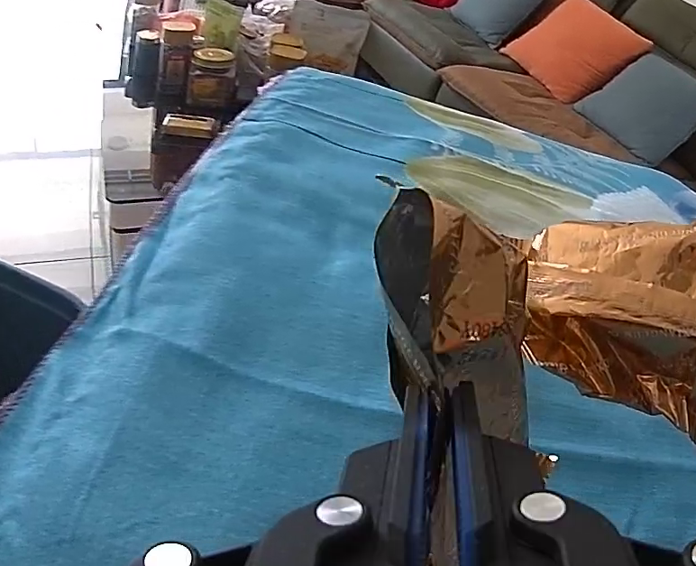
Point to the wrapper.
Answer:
[611,307]

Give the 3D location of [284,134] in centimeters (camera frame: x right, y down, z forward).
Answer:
(-4.3, -9.5, 35.0)

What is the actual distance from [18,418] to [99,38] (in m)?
2.632

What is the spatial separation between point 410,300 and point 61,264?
4.343 feet

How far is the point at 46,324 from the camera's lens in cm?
27.5

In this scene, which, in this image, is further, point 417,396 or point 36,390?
point 36,390

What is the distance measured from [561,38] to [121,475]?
2.074 meters

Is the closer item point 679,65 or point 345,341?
point 345,341

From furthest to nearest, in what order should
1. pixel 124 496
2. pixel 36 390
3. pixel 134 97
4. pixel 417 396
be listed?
pixel 134 97 > pixel 36 390 > pixel 124 496 > pixel 417 396

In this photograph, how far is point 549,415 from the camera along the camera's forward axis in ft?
0.732

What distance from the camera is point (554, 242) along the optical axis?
0.188 metres

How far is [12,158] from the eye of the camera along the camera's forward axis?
147.8cm

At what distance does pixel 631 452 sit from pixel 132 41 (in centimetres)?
135.7

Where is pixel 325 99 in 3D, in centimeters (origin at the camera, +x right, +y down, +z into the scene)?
(-2.0, -13.9, 41.1)

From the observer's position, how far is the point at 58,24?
2315 mm

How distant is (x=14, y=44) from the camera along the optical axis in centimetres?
206.5

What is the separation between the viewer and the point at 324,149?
0.351 meters

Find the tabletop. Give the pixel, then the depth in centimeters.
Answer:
(250,326), 22.2 centimeters

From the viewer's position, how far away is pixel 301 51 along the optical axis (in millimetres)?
1001
